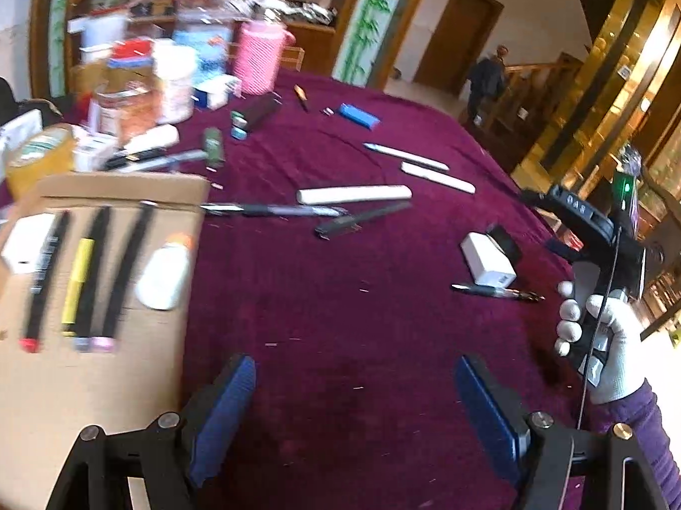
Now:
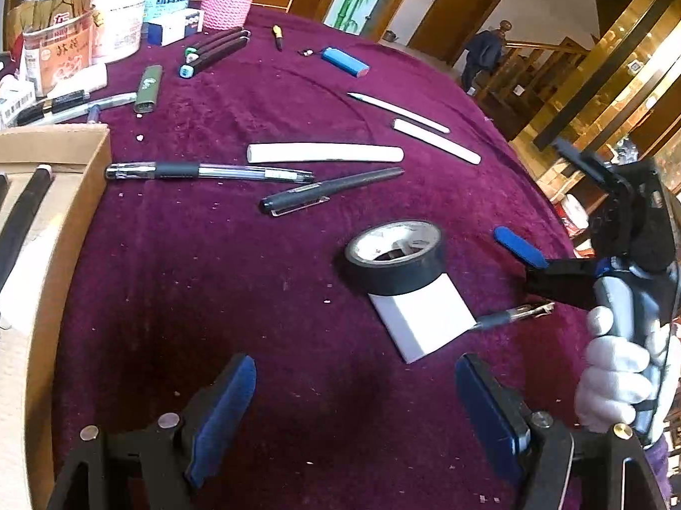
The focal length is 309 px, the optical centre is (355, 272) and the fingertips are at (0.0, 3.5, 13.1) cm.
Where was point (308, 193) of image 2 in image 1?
[346, 223]
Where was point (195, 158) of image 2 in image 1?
[263, 200]
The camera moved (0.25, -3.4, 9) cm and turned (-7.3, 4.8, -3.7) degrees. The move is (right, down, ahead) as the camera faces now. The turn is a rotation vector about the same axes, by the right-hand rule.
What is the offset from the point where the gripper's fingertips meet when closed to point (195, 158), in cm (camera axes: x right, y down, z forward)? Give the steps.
Match in image 1: (263, 200)
Lens distortion: too large to triangulate
Depth by eye: about 18.7 cm
Right of the camera: about -11.4 cm
Down from the camera: about -8.2 cm
Offset = (right, down, depth) - fingertips = (-11.4, -8.2, 18.7) - (0.0, 3.5, 13.1) = (-11.4, -11.7, 5.6) cm
If I closed now, would that point be between the fingertips? no
